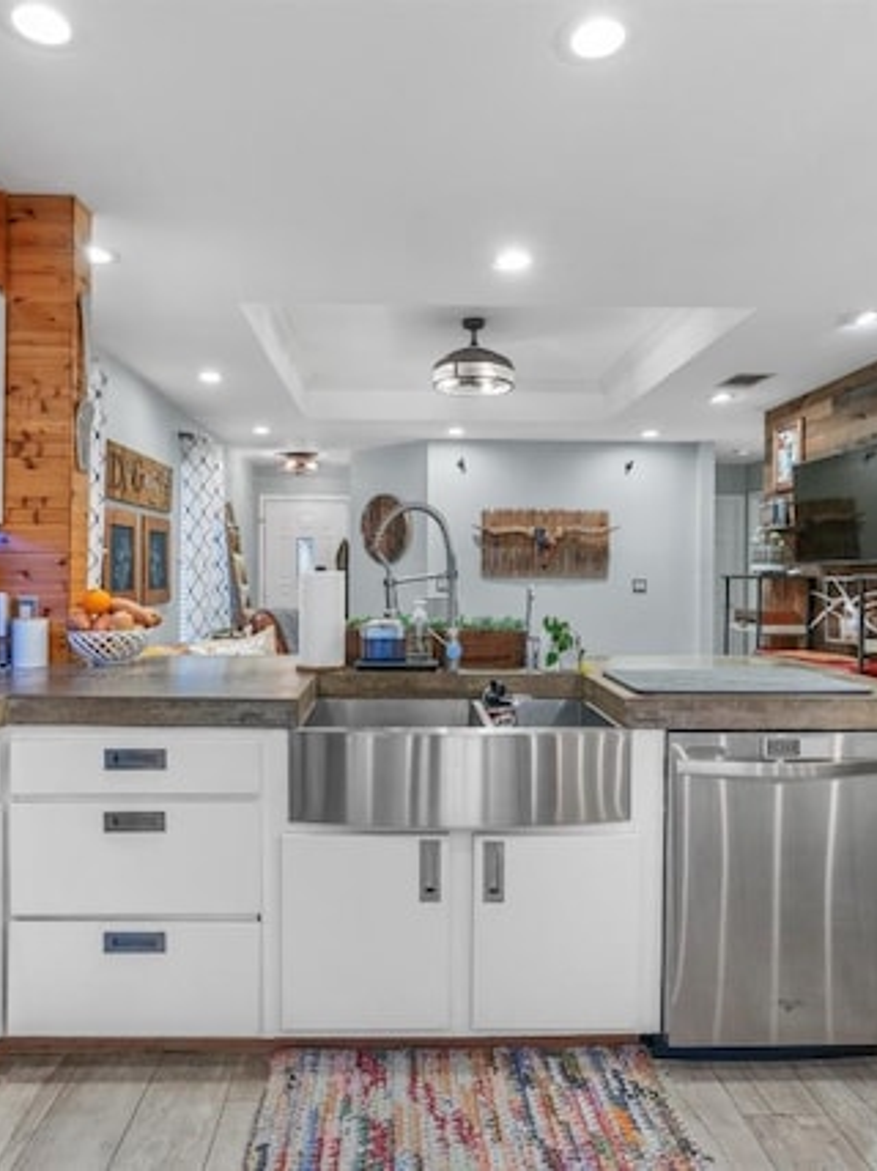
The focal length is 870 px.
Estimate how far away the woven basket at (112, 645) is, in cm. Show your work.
Endpoints: (68, 645), (147, 646)
Actual size ≈ 25.3 cm
Size in pixels = √((147 - 68)² + (646 - 645)²) = 79 px
Distance = focal length × actual size / size in pixels = 870 × 25.3 / 79 = 278.6 cm
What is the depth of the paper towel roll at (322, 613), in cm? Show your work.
Endpoints: (322, 570), (322, 669)
Actual size ≈ 29.6 cm
Size in pixels = 669 - 570 = 99 px
Distance = focal length × actual size / size in pixels = 870 × 29.6 / 99 = 260.1 cm
